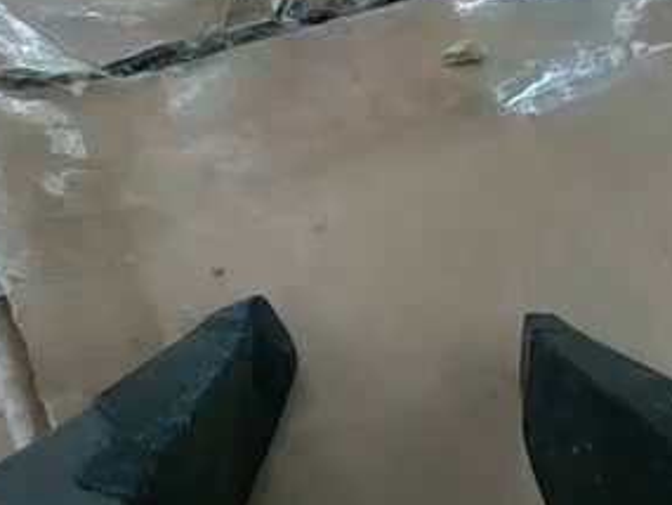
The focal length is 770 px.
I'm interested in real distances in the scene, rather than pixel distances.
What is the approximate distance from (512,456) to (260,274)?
4.8 centimetres

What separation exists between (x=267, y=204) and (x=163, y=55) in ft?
0.097

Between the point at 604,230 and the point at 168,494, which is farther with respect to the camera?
the point at 604,230

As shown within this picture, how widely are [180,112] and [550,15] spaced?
7.1cm

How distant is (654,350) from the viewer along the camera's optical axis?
0.131 meters

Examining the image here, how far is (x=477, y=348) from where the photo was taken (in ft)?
0.409

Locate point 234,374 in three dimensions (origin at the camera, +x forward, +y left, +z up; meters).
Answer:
(0.091, 0.012, -0.014)

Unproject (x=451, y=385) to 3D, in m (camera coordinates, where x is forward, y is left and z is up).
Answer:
(0.122, -0.018, -0.021)

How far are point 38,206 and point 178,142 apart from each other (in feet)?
0.076

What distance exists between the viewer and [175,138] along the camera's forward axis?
0.393ft

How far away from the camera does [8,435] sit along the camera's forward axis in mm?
105

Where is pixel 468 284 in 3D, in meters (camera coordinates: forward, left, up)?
(0.127, -0.021, -0.005)

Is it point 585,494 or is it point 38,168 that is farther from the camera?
point 38,168

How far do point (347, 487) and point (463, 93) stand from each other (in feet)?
0.224

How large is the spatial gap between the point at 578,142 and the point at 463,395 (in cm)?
5.0

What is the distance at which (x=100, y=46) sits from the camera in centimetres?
12.0

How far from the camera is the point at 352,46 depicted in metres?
0.130

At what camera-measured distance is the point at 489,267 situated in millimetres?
128

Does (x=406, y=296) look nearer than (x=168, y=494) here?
No

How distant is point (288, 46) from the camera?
127 mm

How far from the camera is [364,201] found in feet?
0.411
